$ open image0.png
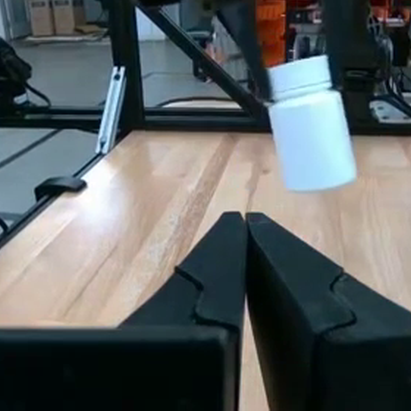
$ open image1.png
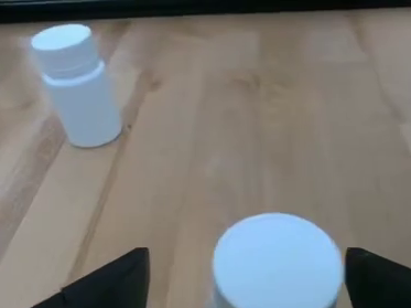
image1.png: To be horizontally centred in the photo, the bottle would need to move right.
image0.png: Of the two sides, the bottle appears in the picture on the right.
